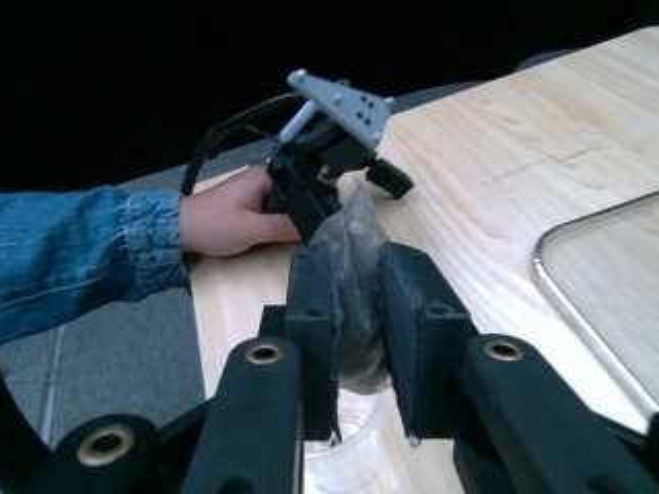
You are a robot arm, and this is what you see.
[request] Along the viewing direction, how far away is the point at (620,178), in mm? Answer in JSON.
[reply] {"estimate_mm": 382}
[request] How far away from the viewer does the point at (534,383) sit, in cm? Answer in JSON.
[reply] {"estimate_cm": 6.2}
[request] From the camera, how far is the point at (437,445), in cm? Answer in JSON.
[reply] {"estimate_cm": 26.4}
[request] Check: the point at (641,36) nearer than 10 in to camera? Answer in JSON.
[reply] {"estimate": false}
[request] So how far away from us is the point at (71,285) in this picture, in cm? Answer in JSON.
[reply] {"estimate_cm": 35.6}
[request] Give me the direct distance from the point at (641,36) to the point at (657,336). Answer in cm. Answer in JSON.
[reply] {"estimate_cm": 41.7}
